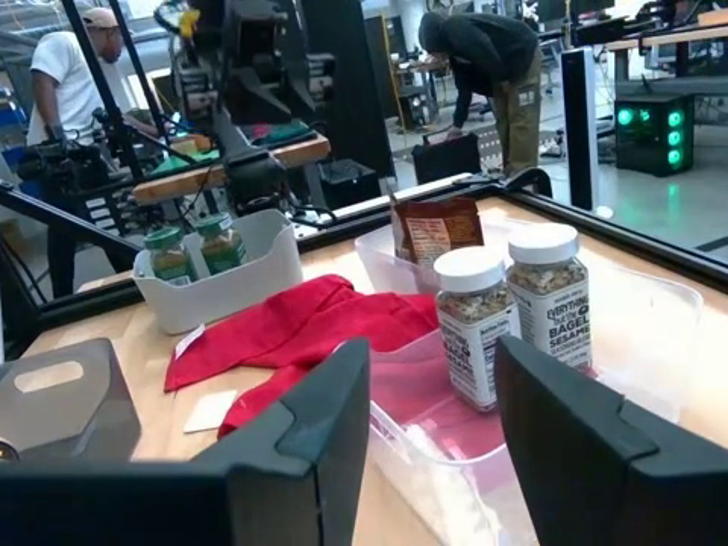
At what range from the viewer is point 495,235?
630 mm

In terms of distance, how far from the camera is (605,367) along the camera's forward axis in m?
0.36

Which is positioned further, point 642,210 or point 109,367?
point 642,210

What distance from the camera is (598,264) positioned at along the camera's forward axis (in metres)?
0.50

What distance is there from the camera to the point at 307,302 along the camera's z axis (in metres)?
0.51

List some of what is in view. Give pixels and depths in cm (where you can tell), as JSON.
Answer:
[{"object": "bench", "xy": [301, 153]}, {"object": "white shirt", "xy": [62, 69], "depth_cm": 258.8}, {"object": "green-lit box", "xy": [649, 117], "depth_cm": 406.3}]

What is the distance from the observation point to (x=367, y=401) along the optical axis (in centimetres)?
9.4

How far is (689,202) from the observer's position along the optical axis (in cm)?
332.1

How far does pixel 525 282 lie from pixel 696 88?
4.66 metres

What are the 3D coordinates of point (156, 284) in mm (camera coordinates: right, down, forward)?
(-237, 13, 579)

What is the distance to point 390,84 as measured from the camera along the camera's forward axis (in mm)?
4680

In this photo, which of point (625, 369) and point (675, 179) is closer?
point (625, 369)

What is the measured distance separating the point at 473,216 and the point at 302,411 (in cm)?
35.1

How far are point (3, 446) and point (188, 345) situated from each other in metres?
0.18

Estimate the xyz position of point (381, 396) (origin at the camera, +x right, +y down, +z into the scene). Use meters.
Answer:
(0.013, 0.090, 0.360)

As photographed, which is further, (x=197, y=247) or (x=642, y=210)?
(x=642, y=210)

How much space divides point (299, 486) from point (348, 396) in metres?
0.03

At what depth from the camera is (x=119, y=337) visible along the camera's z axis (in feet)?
2.11
